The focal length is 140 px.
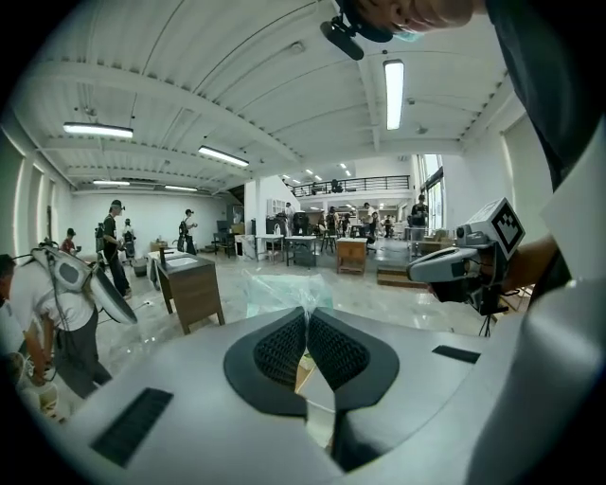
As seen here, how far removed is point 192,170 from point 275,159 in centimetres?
258.4

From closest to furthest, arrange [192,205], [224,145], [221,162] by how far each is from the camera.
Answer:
[224,145] < [221,162] < [192,205]

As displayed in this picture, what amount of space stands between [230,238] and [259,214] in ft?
4.634

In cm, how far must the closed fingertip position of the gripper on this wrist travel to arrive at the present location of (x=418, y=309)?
234.3

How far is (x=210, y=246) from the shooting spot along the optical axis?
515.8 centimetres

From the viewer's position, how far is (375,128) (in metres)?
1.936

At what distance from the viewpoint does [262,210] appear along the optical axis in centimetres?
451.9

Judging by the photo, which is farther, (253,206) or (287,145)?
(253,206)

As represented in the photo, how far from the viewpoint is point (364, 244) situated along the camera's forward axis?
2.877 m

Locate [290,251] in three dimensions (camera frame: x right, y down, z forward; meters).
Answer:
(-0.397, 0.378, 4.297)

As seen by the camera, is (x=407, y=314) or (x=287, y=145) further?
(x=287, y=145)

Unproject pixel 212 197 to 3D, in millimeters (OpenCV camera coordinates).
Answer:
(-3685, -1693, 5113)

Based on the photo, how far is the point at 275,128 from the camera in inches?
89.81

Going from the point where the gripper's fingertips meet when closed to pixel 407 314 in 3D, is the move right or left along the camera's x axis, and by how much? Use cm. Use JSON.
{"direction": "right", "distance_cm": 135.7}

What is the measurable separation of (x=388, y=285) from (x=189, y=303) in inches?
118.34

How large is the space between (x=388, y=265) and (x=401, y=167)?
4.615 meters

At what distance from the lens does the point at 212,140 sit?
2340 millimetres

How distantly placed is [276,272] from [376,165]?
530.8 centimetres

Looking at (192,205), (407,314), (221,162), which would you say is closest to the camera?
(407,314)

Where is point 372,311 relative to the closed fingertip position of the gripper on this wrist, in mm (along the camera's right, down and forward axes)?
(924, 919, 1579)

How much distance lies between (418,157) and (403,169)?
1.460m

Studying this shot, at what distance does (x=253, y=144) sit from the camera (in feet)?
9.122

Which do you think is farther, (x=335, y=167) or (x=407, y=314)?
(x=335, y=167)

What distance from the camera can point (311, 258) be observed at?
3.770 meters

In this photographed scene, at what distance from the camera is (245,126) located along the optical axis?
1.965 m

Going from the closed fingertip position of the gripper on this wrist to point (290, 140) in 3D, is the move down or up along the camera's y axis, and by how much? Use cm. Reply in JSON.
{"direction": "up", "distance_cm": 220.9}

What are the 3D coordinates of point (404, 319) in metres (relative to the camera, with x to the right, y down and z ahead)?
(1.257, 1.001, 1.408)
